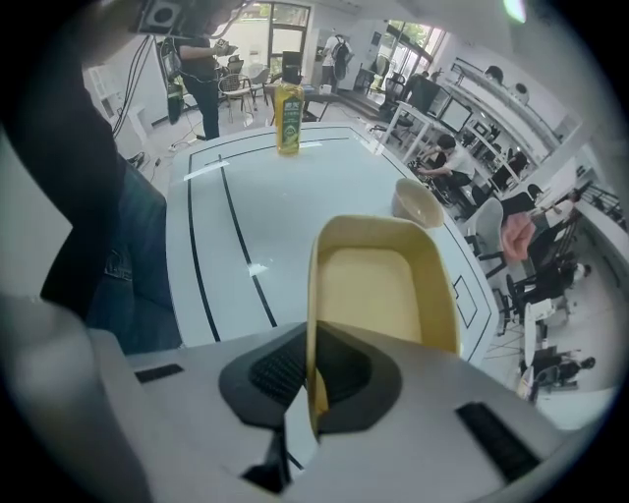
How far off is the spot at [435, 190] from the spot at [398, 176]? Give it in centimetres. 205.9 cm
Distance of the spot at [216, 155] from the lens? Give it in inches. 11.2 in
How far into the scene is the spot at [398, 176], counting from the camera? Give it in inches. 13.4 in
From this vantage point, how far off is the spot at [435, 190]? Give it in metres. 1.637 m
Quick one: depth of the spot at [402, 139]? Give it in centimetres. 217.2 cm
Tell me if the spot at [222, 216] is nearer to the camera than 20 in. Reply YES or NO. YES
